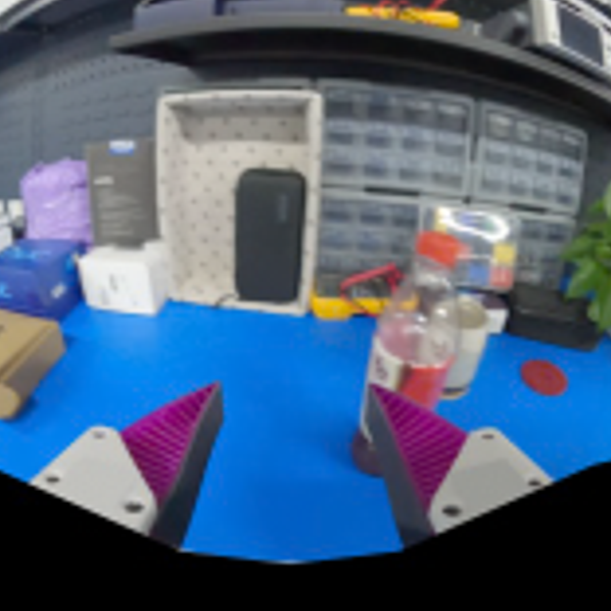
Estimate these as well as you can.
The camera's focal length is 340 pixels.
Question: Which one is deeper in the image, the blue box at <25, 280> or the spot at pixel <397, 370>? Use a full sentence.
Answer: Out of the spot at pixel <397, 370> and the blue box at <25, 280>, the one further from the camera is the blue box at <25, 280>.

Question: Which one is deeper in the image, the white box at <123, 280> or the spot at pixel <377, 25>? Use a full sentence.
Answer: Out of the spot at pixel <377, 25> and the white box at <123, 280>, the one further from the camera is the white box at <123, 280>.

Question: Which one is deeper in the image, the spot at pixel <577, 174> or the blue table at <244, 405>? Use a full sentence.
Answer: Out of the blue table at <244, 405> and the spot at pixel <577, 174>, the one further from the camera is the spot at pixel <577, 174>.

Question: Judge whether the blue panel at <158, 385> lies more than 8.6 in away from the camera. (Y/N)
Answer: Y

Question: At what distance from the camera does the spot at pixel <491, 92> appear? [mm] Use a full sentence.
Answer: The spot at pixel <491, 92> appears at a camera distance of 545 mm.

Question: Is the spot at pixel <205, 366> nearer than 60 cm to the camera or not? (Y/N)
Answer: Y

